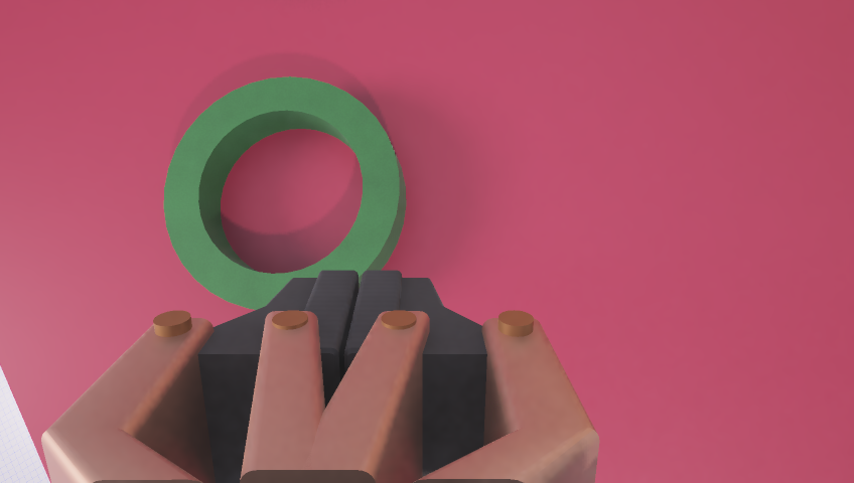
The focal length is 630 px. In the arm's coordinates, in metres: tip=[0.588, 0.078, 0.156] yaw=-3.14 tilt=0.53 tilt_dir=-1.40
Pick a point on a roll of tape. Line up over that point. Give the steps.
Roll of tape: at (243, 130)
Where the gripper would land: (441, 349)
Offset right in the picture ≈ -0.092 m
Offset up in the picture ≈ 0.101 m
Picture right, in the arm's axes = (cos(yaw), sin(yaw)) = (cos(-3.14), sin(-3.14)) = (-1.000, -0.002)
Picture up, in the arm's axes = (-sin(yaw), cos(yaw)) = (0.002, -1.000)
Move = offset right × picture right + offset up × picture up = -0.092 × (-1.000, -0.002) + 0.101 × (0.002, -1.000) = (0.092, -0.101) m
Goal = tip + move = (0.588, 0.078) + (0.092, -0.101) = (0.680, -0.023) m
Length of the move = √(0.092² + (-0.101)²) = 0.137 m
Lined up already (within 0.02 m)? 0.137 ≥ 0.02, so no
